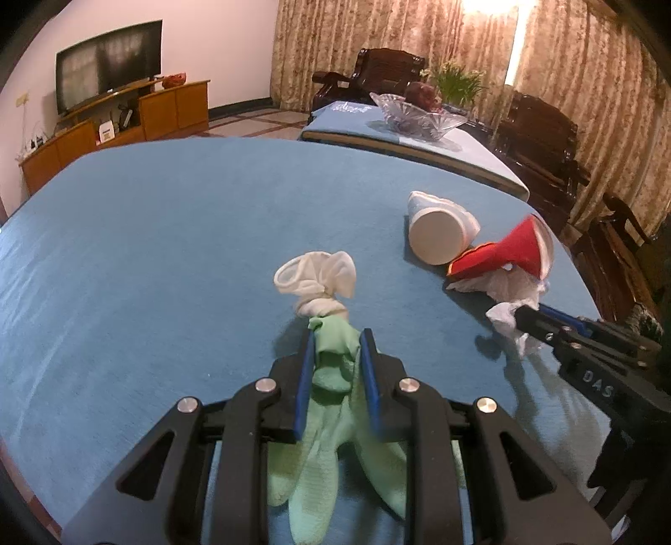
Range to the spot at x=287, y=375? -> 8.2 cm
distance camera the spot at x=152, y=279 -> 17.3 cm
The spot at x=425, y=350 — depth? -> 16.2 cm
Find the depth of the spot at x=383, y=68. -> 197.8 cm
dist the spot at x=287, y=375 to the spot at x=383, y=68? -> 290.0 cm
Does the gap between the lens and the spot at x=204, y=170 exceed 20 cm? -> Yes
